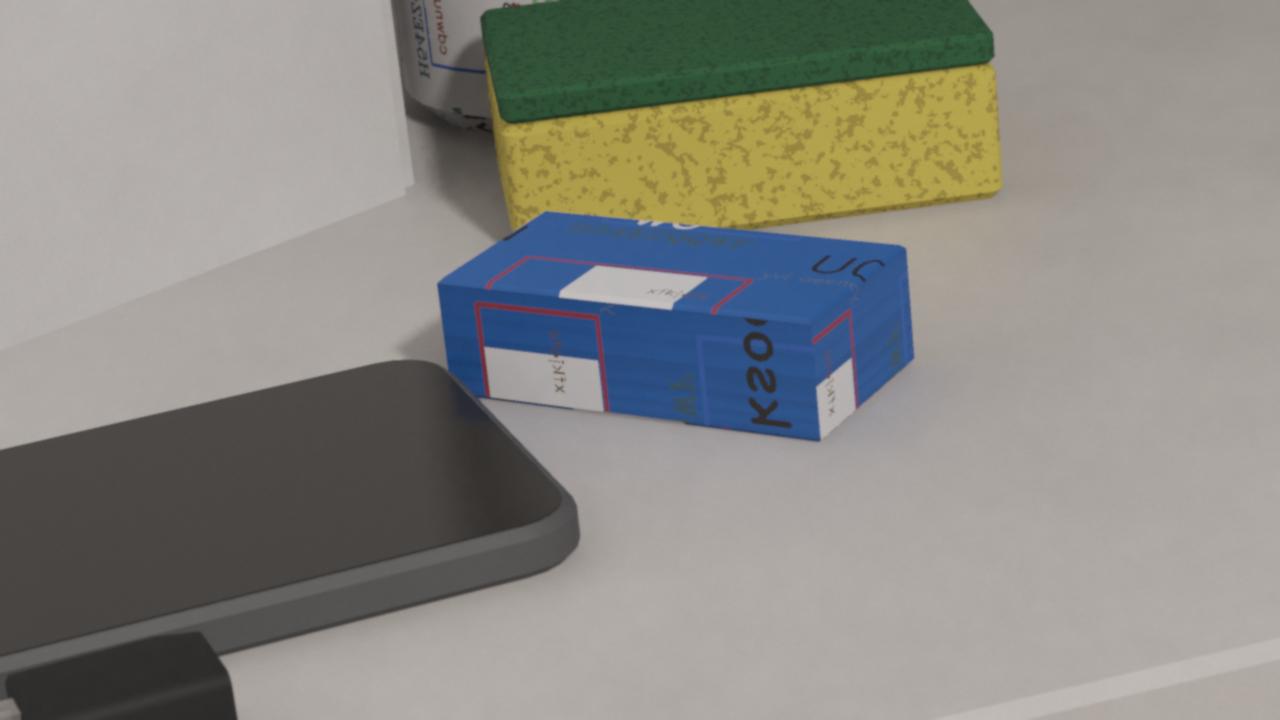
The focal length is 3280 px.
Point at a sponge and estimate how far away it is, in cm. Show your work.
Pixel: (741, 108)
Edges: (492, 116), (997, 112)
Size in pixels = √((997 − 492)² + (116 − 112)²) = 505 px
True size ≈ 9.1 cm
Depth = focal length × true size ÷ size in pixels = 3280 × 9.1 ÷ 505 = 59.1 cm
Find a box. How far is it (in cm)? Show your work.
Pixel: (680, 323)
Edges: (439, 303), (913, 348)
Size in pixels = √((913 − 439)² + (348 − 303)²) = 476 px
True size ≈ 7.7 cm
Depth = focal length × true size ÷ size in pixels = 3280 × 7.7 ÷ 476 = 53.1 cm
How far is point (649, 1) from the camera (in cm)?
63.0
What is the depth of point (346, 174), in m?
0.626
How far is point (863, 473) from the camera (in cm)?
49.4
